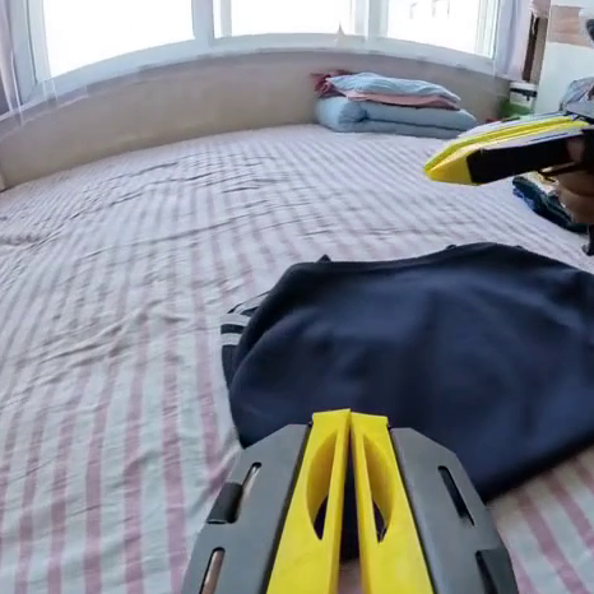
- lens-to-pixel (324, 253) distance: 62.7 cm
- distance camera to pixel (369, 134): 161.7 cm
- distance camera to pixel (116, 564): 22.1 cm
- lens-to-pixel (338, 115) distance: 168.8 cm
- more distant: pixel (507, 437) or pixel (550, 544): Pixel (507, 437)
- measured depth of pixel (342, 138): 154.5 cm
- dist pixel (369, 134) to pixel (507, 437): 161.0 cm
